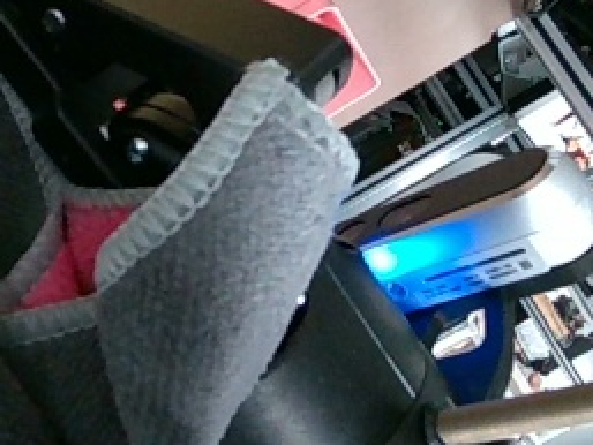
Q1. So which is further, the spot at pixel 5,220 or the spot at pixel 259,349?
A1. spot at pixel 5,220

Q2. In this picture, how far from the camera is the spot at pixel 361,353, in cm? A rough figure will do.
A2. 21

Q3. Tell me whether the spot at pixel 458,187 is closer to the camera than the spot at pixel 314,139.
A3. nope

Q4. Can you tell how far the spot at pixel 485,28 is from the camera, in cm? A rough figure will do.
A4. 133

